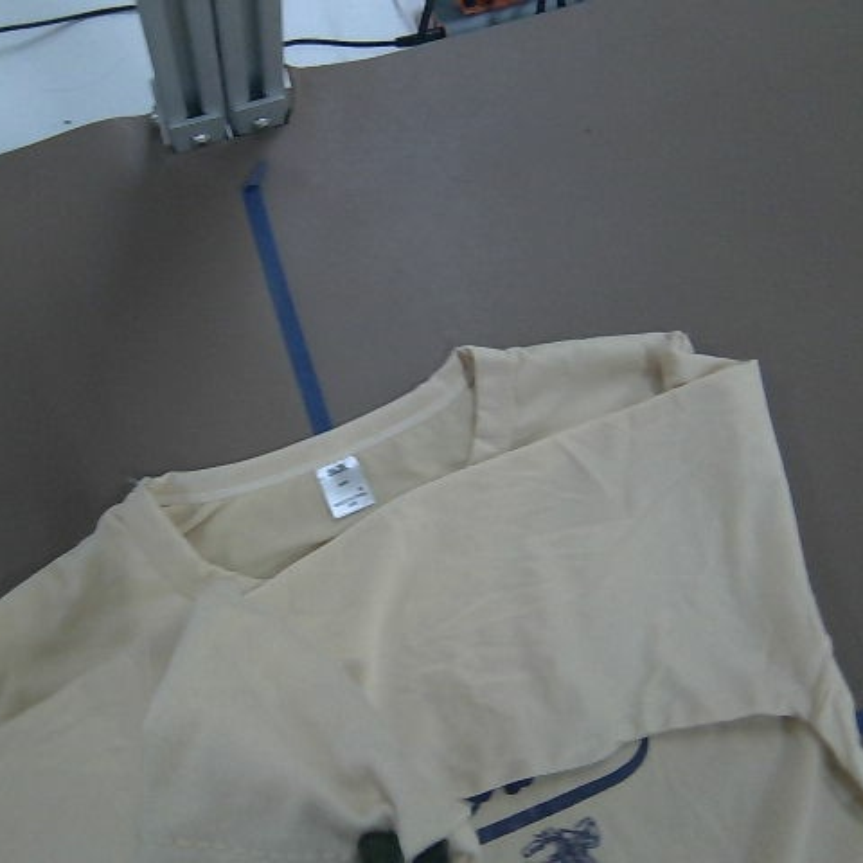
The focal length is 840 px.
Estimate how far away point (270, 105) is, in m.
0.426
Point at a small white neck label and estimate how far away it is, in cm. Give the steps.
Pixel: (347, 493)
Endpoints: (333, 462), (355, 511)
Size in the image = √((355 - 333)² + (511 - 462)²) = 54 px
Real size ≈ 2.6 cm
Depth = focal length · real size / size in the image = 840 · 2.6 / 54 = 40.4 cm
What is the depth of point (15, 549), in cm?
38.8
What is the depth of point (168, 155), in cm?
44.0
